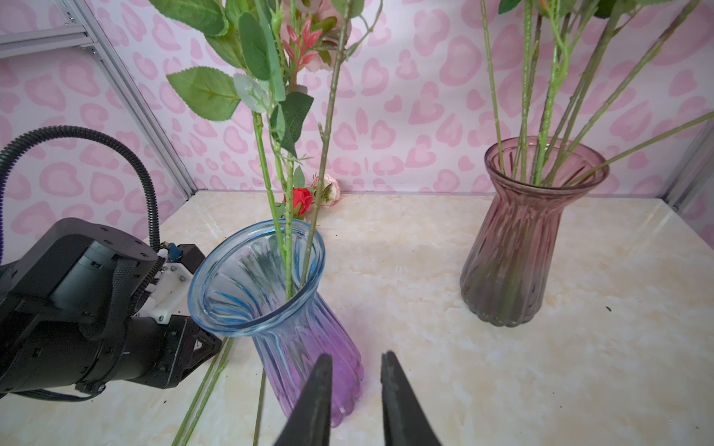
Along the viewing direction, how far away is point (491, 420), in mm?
272 millimeters
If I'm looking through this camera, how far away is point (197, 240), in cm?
59.2 centimeters
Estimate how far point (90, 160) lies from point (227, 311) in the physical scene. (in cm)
70.1 centimeters
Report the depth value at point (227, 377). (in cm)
34.8 centimeters
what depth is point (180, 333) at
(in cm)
26.7 centimeters
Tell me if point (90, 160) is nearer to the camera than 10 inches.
no
